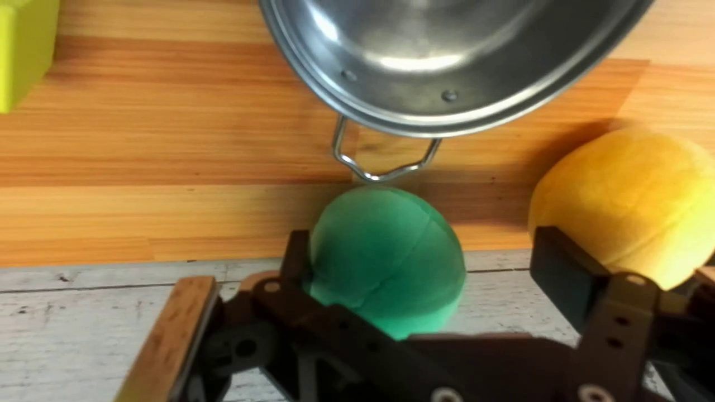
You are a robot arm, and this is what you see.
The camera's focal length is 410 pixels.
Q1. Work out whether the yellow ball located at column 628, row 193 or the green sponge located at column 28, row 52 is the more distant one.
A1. yellow ball

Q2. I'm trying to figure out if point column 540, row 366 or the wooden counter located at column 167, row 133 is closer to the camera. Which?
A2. point column 540, row 366

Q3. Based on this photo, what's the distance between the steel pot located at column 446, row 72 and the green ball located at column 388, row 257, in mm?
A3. 65

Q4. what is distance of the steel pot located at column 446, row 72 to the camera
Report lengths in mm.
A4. 135

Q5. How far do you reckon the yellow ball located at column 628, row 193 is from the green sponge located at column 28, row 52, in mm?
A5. 187

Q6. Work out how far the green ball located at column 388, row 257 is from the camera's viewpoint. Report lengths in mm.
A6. 141

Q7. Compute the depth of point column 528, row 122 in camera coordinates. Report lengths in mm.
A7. 168

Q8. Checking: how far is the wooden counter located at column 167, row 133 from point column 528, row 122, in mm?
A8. 142

